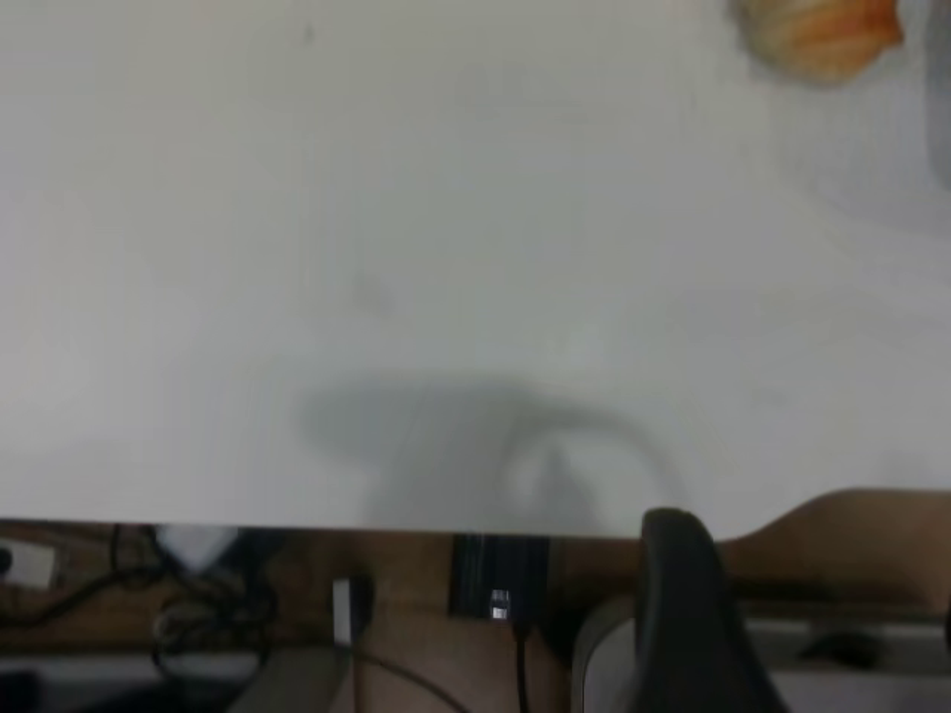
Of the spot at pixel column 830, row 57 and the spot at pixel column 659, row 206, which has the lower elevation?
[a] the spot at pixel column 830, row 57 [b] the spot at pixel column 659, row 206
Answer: [b] the spot at pixel column 659, row 206
